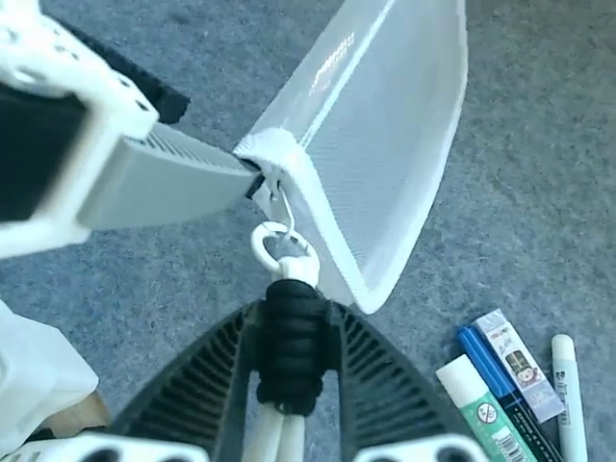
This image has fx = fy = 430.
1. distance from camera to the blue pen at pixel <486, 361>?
23.8 centimetres.
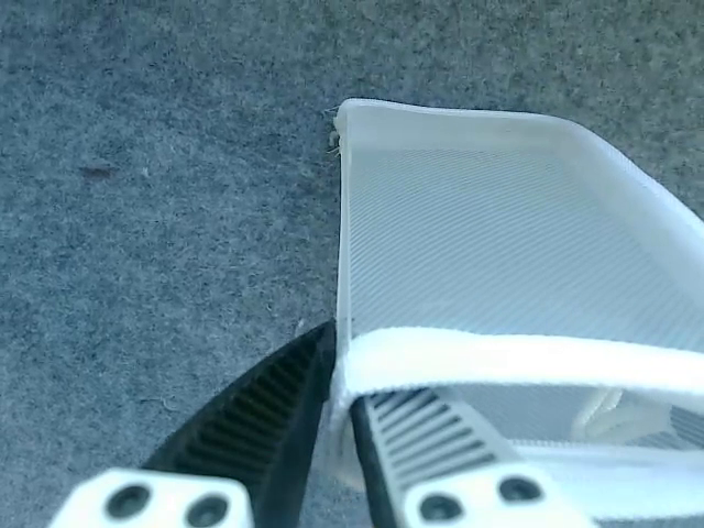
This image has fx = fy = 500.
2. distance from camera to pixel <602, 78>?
27.7 centimetres.
